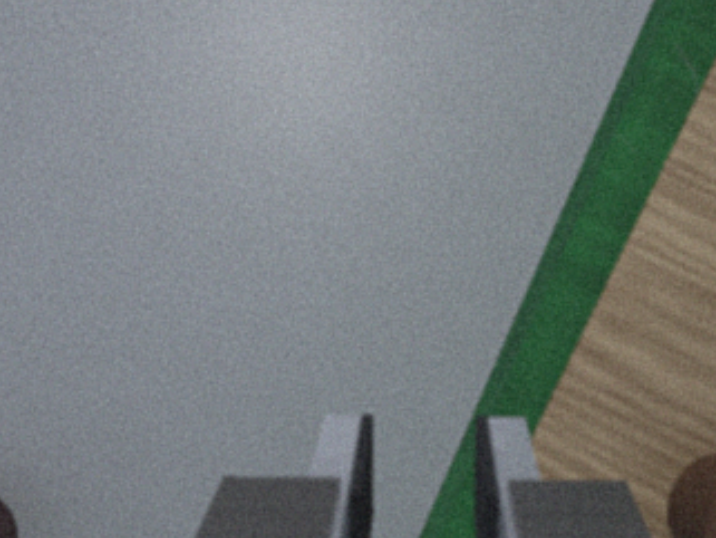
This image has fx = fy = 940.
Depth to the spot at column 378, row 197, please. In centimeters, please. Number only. 83.5
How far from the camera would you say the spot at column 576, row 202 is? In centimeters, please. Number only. 19.8
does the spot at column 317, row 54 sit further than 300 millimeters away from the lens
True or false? True
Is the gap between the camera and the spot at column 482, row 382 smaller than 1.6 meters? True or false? True
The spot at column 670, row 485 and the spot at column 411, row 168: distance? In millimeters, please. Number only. 669
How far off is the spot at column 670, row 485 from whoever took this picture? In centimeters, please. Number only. 18.1
